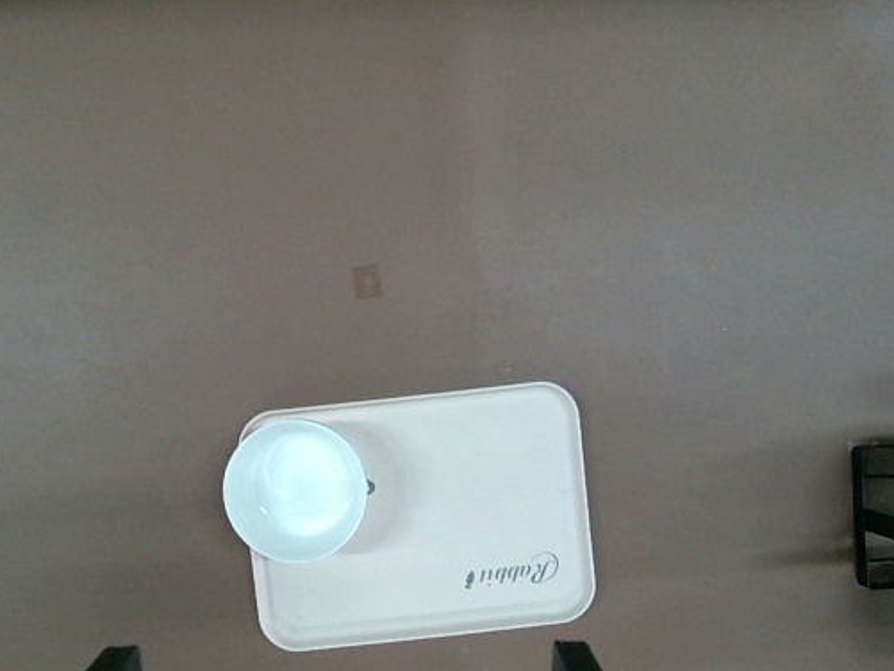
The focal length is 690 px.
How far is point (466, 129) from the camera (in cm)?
61.6
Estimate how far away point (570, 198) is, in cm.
61.8
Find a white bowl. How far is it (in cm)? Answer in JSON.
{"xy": [295, 484], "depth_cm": 60.8}
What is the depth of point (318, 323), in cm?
62.2
